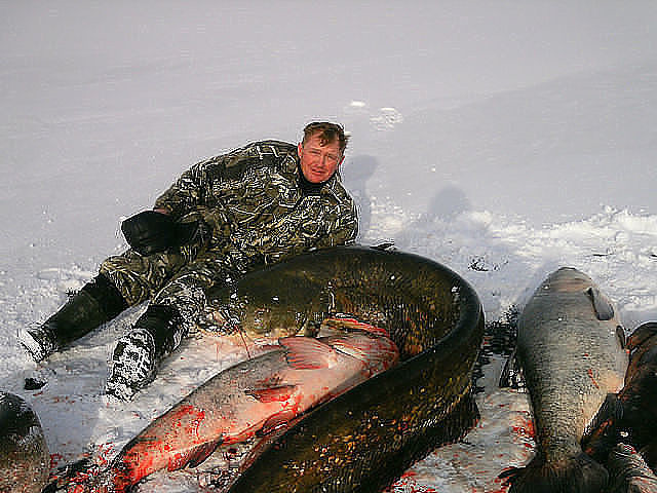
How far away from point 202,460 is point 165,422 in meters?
0.24

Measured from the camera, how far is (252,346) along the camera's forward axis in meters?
3.75

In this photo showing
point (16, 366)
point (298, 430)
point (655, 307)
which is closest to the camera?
point (298, 430)

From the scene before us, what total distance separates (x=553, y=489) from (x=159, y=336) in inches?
87.5

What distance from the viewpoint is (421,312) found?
358cm

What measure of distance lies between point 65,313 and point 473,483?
2589 mm

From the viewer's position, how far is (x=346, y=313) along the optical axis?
3.87 meters

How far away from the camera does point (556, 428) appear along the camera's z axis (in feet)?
9.29

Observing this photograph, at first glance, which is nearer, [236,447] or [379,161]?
[236,447]

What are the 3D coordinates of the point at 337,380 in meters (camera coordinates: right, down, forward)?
(0.04, 0.68, 3.07)

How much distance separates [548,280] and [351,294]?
133 centimetres

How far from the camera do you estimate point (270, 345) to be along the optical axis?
3.76 meters

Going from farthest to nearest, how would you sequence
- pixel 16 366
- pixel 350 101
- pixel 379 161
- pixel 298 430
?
pixel 350 101
pixel 379 161
pixel 16 366
pixel 298 430

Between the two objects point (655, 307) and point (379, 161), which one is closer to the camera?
point (655, 307)

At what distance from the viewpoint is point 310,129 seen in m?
4.26

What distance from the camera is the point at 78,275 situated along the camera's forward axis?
453 centimetres

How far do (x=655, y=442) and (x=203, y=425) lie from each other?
207 centimetres

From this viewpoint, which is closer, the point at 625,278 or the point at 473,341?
the point at 473,341

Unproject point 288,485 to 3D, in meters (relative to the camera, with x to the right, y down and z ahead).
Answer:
(-0.15, 0.88, 2.24)

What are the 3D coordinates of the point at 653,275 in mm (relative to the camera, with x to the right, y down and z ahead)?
(2421, 218, 4520)

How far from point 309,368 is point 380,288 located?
915 millimetres

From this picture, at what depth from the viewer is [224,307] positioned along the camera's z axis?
3734 mm

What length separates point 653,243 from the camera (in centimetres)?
493
